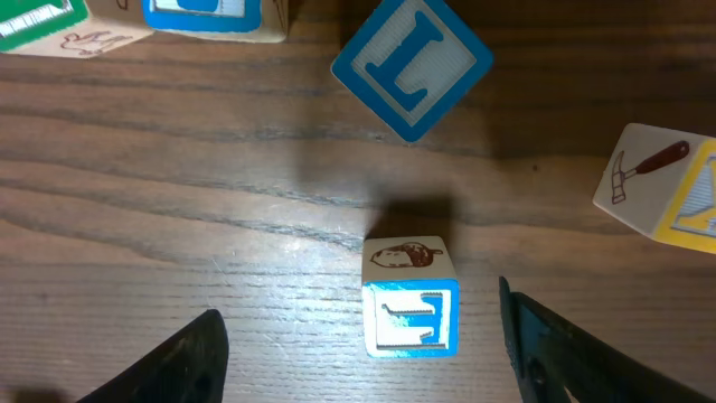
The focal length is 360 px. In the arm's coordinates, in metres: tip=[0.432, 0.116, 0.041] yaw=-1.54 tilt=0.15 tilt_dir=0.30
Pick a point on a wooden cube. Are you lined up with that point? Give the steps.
Wooden cube: pixel (657, 186)
Where the gripper would land: (356, 294)
Gap right in the image ≈ 0.086 m
Gap up in the image ≈ 0.034 m
Image right, in the arm's axes = (cos(yaw), sin(yaw)) = (cos(-1.54), sin(-1.54)) = (0.031, -1.000)
Image up, in the arm's axes = (-sin(yaw), cos(yaw)) = (1.000, 0.031)
Move = gap right × image right + gap up × image up = 0.086 × (0.031, -1.000) + 0.034 × (1.000, 0.031) = (0.037, -0.085) m
Goal = tip + move = (0.432, 0.116) + (0.037, -0.085) = (0.469, 0.031) m
Length of the move = √(0.037² + (-0.085)²) = 0.093 m
Lined up (within 0.02 m)? 0.093 ≥ 0.02, so no
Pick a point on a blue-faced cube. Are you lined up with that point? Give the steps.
Blue-faced cube: pixel (411, 287)
Where the gripper would land: (356, 294)
Gap right in the image ≈ 0.017 m
Gap up in the image ≈ 0.003 m
Image right, in the arm's axes = (cos(yaw), sin(yaw)) = (cos(-1.54), sin(-1.54)) = (0.031, -1.000)
Image up, in the arm's axes = (-sin(yaw), cos(yaw)) = (1.000, 0.031)
Move = gap right × image right + gap up × image up = 0.017 × (0.031, -1.000) + 0.003 × (1.000, 0.031) = (0.004, -0.017) m
Goal = tip + move = (0.432, 0.116) + (0.004, -0.017) = (0.436, 0.099) m
Length of the move = √(0.004² + (-0.017)²) = 0.017 m
Lined up (within 0.02 m)? 0.017 < 0.02, so yes
